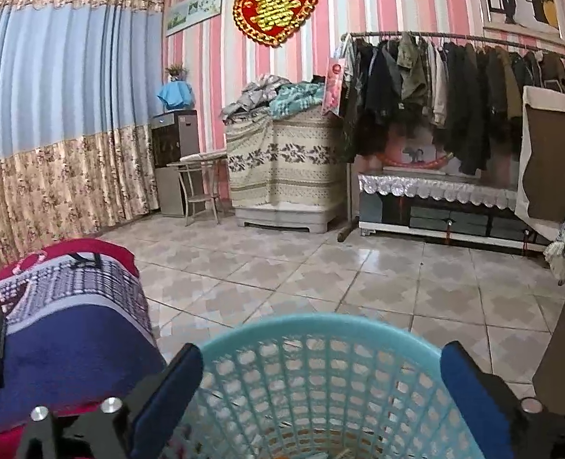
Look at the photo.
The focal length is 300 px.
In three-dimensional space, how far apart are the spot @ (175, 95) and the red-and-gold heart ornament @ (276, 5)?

1.23 metres

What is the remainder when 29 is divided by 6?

The remainder is 5, because 6 times 4 is 24.

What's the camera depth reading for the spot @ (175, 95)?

2.53 metres

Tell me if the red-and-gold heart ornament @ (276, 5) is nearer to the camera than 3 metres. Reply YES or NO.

YES

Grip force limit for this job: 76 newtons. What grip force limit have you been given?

76 newtons

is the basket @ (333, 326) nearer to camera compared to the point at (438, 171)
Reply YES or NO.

YES

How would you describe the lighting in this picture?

Fairly even indoor light

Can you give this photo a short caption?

Gripper at a basket in a tiled bedroom

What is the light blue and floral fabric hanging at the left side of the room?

A curtain

